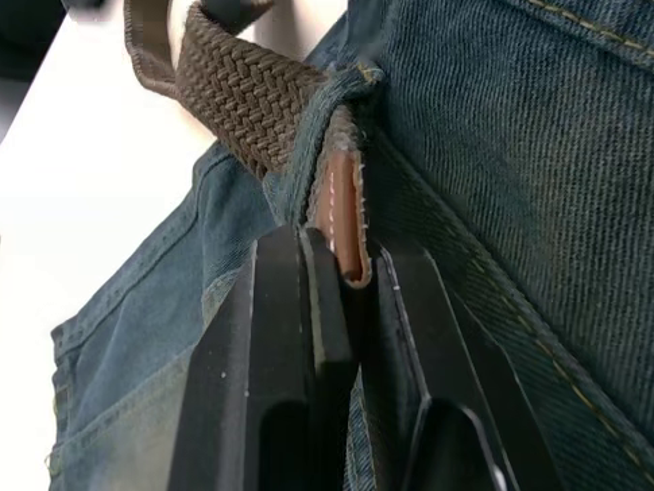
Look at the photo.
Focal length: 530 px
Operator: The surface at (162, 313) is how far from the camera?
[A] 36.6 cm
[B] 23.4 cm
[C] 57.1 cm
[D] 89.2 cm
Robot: B
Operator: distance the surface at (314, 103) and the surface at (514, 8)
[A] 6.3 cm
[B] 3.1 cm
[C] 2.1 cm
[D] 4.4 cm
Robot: D
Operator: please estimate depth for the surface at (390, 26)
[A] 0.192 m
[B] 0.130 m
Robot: B
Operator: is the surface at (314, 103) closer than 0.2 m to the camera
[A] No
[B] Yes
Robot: B
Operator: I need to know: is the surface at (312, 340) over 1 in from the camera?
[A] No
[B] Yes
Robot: B
